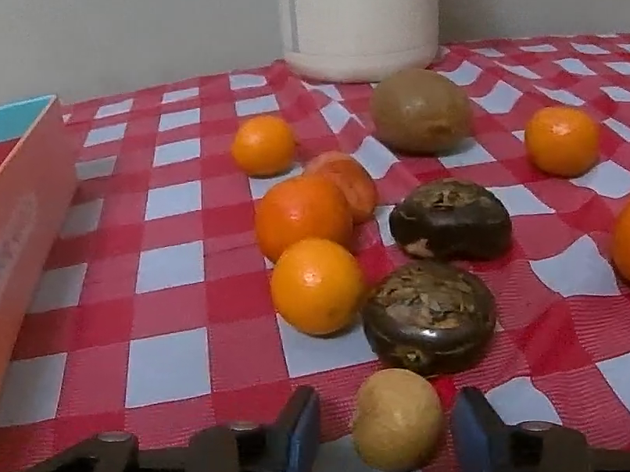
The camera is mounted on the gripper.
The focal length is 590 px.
[request] Which direction, left or right, would a camera pan that heads toward the dark wrinkled fruit near [449, 219]?
[reply] right
[request] If someone said the small tan round fruit near [397, 420] is farther from the camera than the brown kiwi near [419, 109], would they be right or wrong?
[reply] wrong
[request] Considering only the small tan round fruit near [397, 420] and the dark wrinkled fruit near [449, 219], is the dark wrinkled fruit near [449, 219] in the foreground or the background?
[reply] the background
